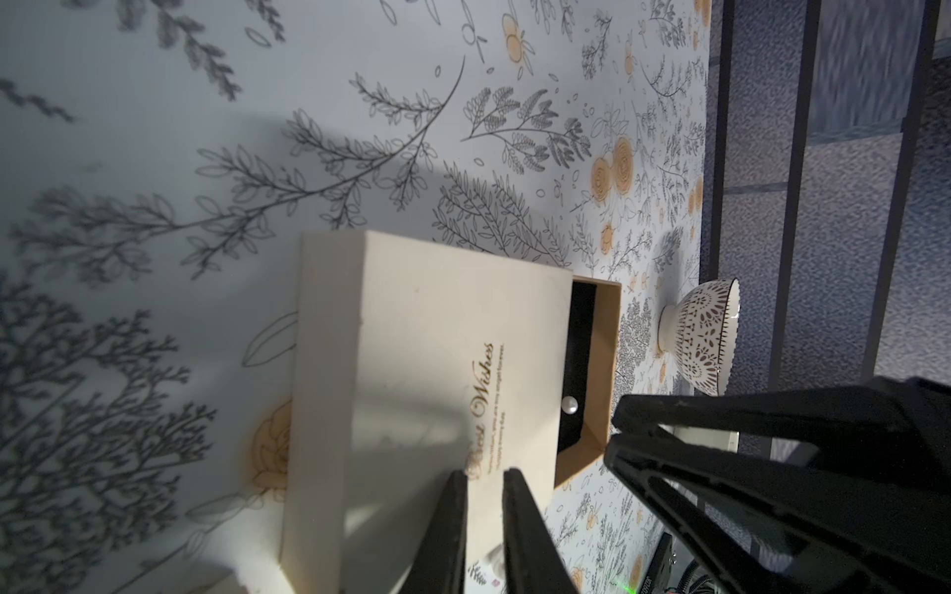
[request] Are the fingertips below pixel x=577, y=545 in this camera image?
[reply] no
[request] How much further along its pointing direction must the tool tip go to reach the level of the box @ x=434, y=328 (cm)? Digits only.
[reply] 0.8
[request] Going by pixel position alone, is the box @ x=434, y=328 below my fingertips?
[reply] no
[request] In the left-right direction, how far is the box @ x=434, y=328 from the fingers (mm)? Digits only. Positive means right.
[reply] -11
